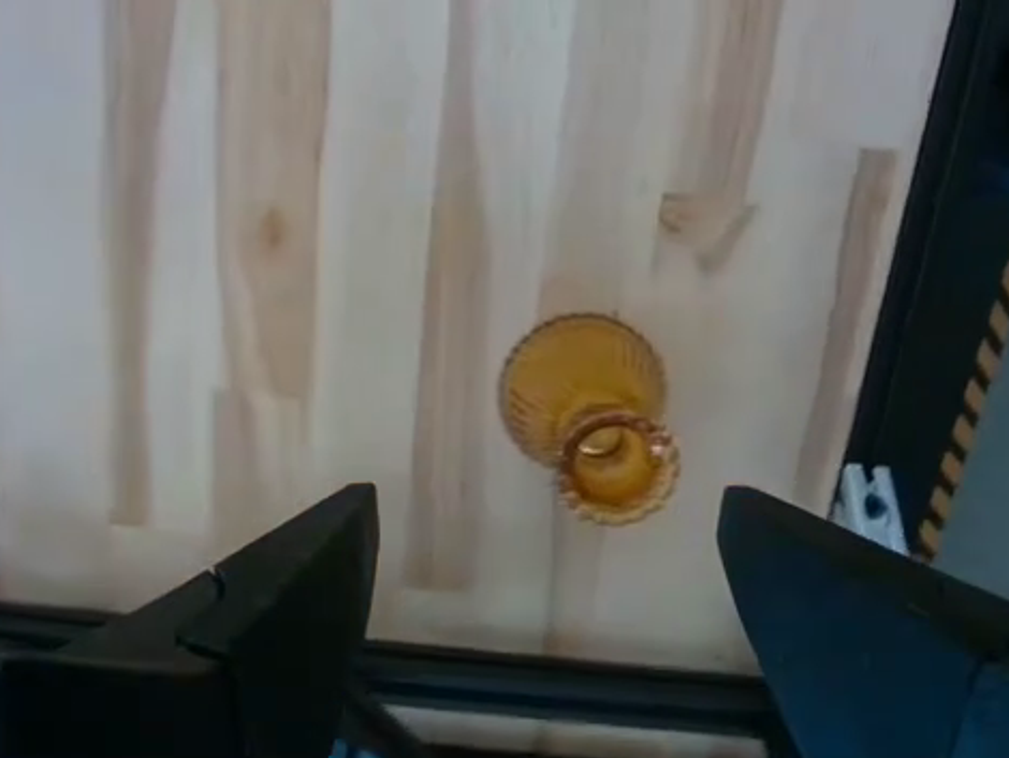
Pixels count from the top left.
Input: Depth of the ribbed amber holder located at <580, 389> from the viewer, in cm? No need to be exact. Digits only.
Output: 26
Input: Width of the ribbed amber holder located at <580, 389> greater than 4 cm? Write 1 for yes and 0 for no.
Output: 1
